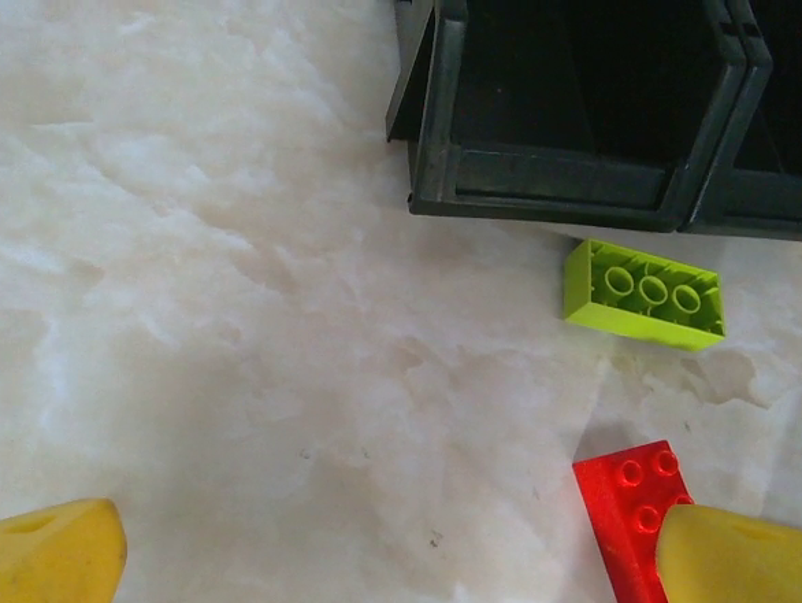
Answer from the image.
Were the photo printed and hung upside down on a wall, which of the red lego at pixel x=631, y=485 or the green lego at pixel x=628, y=293 would be seen nearer the floor? the green lego
Trimming the image from the top edge downward, which of the red lego at pixel x=631, y=485 or the green lego at pixel x=628, y=293 stays visible longer? the red lego
